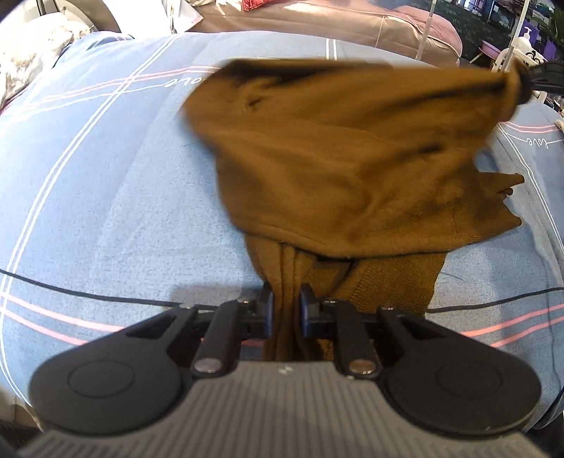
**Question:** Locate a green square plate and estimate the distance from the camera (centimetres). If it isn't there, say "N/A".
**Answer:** N/A

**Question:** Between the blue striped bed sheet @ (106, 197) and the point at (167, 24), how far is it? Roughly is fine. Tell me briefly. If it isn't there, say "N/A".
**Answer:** roughly 96 cm

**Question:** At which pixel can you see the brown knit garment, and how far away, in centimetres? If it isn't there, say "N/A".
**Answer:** (338, 159), 17 cm

